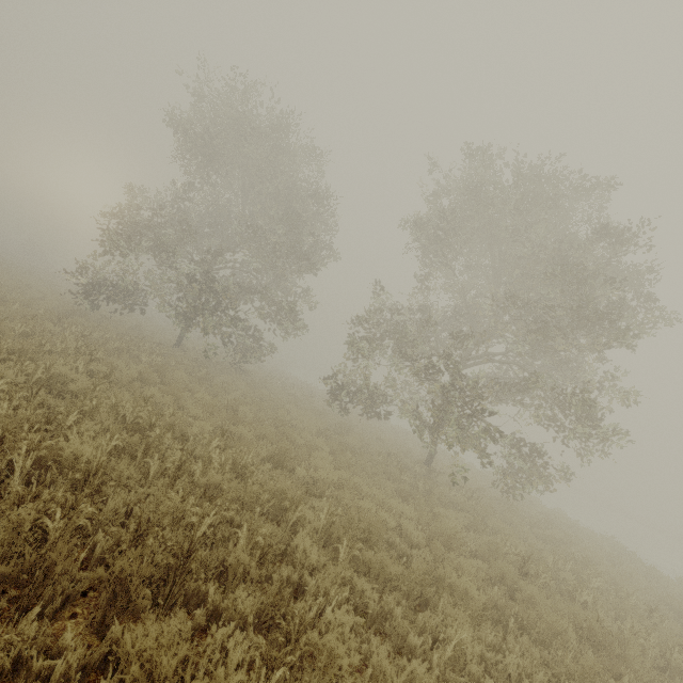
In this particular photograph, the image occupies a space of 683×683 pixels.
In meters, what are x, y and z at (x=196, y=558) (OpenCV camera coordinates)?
(-1.48, 2.22, 3.50)

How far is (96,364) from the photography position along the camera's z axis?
8.38m

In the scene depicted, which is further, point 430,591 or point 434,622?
point 430,591

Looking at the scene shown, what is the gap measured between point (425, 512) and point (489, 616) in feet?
9.56

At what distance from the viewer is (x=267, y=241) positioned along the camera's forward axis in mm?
16500

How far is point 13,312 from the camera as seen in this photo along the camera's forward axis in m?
10.6

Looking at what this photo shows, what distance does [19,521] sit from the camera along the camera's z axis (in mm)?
2971

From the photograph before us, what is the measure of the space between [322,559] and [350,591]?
0.56m

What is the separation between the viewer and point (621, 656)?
5.66 m

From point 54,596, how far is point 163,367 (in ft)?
31.2

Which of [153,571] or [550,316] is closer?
[153,571]

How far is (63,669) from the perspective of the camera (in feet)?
7.84

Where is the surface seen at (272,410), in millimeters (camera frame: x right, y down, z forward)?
(-2890, 2890, 14336)

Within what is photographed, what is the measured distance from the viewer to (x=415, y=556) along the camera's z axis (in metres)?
6.40

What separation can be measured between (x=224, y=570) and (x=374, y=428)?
16584 millimetres

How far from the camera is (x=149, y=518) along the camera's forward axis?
14.3 feet

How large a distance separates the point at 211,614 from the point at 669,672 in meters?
8.50

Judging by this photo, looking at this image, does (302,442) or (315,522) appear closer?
(315,522)

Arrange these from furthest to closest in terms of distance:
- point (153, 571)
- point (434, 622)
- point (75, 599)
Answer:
1. point (434, 622)
2. point (153, 571)
3. point (75, 599)

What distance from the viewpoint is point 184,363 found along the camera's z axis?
13.9 meters

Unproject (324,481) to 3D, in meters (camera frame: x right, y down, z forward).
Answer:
(-0.38, 3.19, 7.77)

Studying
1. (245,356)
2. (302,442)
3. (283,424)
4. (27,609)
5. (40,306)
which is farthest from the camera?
(245,356)

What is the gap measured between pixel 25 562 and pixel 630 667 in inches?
329
